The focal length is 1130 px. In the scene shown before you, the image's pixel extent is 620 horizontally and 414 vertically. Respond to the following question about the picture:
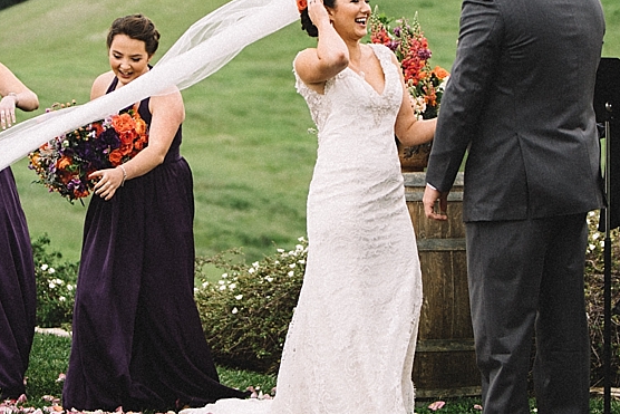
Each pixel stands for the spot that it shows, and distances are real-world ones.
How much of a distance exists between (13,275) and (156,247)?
1.11 m

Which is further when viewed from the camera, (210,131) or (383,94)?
(210,131)

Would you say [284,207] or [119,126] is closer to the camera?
[119,126]

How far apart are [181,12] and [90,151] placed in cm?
2365

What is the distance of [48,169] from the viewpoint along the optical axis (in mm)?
6957

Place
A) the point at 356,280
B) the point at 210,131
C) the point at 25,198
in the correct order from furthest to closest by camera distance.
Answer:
the point at 210,131, the point at 25,198, the point at 356,280

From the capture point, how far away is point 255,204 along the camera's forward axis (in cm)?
2001

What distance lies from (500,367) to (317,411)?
4.34 ft

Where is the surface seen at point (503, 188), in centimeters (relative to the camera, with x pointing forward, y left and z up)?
(527, -91, 9)

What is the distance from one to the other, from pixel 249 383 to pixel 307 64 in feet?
9.34

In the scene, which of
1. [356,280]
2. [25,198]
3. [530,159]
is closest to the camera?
[530,159]

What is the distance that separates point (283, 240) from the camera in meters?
19.0

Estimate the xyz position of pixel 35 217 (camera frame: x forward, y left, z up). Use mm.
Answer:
(18370, 4446, -154)

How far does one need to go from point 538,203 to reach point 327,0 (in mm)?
1874

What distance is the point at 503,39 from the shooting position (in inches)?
206

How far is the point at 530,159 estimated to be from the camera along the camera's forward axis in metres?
5.26

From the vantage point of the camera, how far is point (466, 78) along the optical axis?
526 cm

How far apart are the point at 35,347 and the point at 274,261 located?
2100 mm

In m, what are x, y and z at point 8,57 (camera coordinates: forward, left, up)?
(27.95, 7.49, 3.72)

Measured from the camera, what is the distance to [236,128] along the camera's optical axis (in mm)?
22727

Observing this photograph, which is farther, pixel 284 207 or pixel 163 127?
pixel 284 207

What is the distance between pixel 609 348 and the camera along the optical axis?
6194 mm

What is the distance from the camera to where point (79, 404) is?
696cm
